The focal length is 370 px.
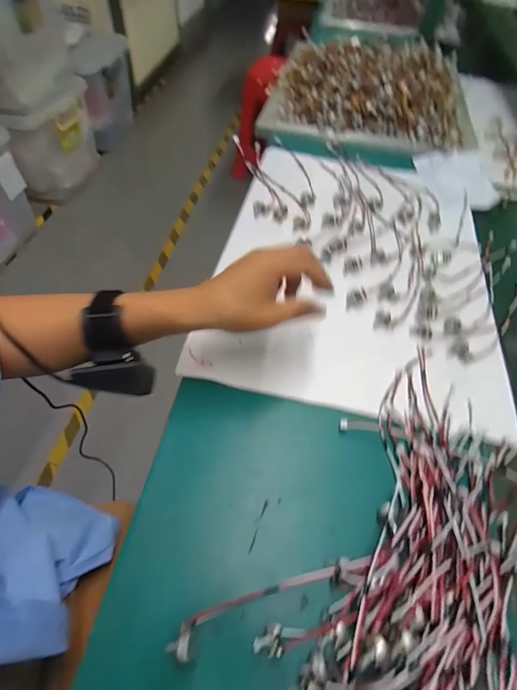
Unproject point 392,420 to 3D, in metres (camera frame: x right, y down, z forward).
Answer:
(0.132, 0.074, 0.363)

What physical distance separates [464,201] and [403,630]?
594mm

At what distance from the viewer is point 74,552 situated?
16.28 inches

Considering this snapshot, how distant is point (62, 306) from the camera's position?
1.062 feet

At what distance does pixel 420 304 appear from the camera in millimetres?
455

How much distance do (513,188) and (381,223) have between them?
0.283 meters

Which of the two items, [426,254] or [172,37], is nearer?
[426,254]

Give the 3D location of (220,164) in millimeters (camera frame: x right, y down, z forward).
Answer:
(-180, -848, 1729)

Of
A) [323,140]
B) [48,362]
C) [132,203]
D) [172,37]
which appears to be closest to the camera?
[48,362]

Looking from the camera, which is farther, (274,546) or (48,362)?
(48,362)

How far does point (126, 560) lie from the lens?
28.5 centimetres

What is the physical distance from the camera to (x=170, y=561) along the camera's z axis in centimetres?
29.0

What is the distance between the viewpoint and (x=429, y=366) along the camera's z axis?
0.408 meters

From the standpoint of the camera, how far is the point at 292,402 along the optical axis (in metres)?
0.379

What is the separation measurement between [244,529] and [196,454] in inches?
3.03

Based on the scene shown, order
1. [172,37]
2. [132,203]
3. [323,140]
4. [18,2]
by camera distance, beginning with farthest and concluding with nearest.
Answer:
[172,37] > [132,203] > [18,2] > [323,140]

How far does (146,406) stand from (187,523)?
765 millimetres

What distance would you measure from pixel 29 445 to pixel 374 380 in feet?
3.291

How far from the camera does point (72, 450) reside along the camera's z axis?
104.2cm

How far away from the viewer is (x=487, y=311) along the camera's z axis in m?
0.457

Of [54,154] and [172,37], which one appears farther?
[172,37]

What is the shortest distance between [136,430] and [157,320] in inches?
30.62

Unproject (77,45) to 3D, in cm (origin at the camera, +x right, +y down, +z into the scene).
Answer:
(-86.2, -142.7, 175.9)
